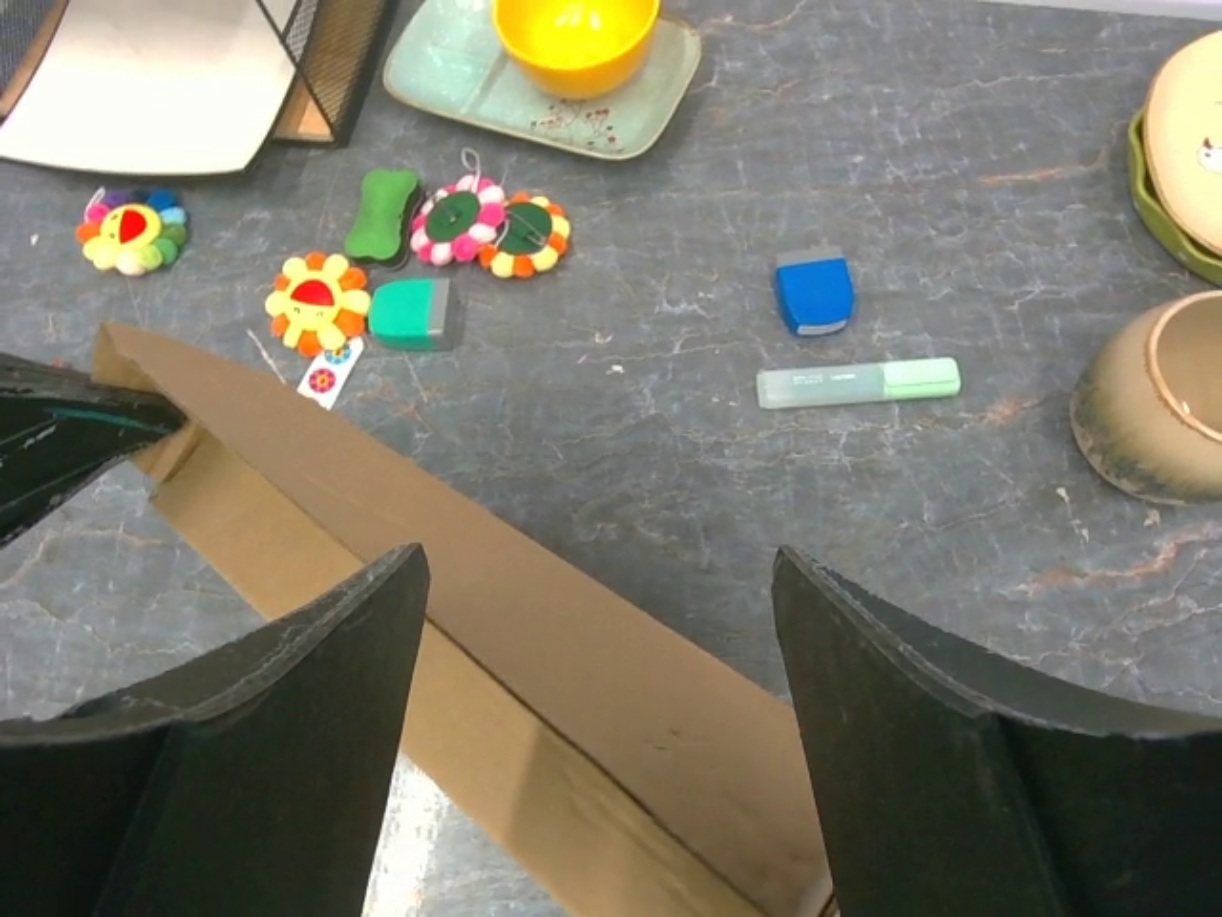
<question>Does a tool sliding straight from the pale green highlighter pen located at (905,381) to the teal block located at (413,314) move toward the image's left edge?</question>
<answer>yes</answer>
<question>If the arm must stay on the far side of the pale green highlighter pen located at (905,381) from the teal block located at (413,314), which side of the pale green highlighter pen located at (905,381) should it be on, left or right?</question>
<answer>right</answer>
